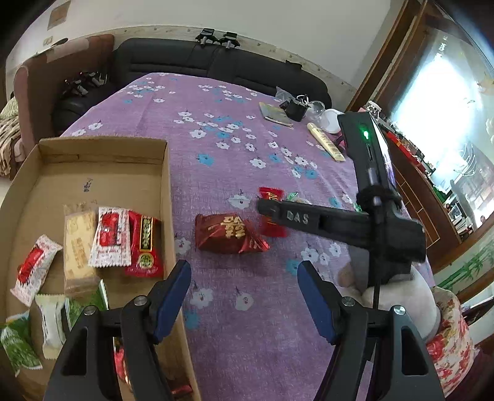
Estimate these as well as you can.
1. What is the distance between the camera and the crinkled red packet at x=223, y=233, in inches?
6.6 inches.
2. What is the distance between the camera and the cardboard tray at x=120, y=171, in inches?
7.6 inches.
3. will need to grip the crinkled red packet at x=223, y=233, how wide is it
(in inches)
1.5 inches.
4. The cardboard tray at x=120, y=171 from the crinkled red packet at x=223, y=233, distance, in inches?
6.0 inches.
